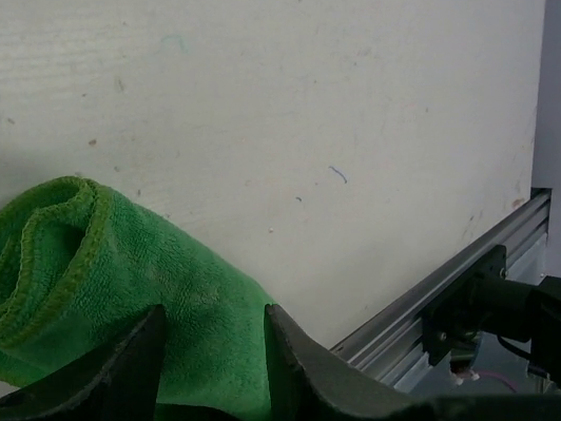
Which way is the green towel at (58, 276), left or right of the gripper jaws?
left

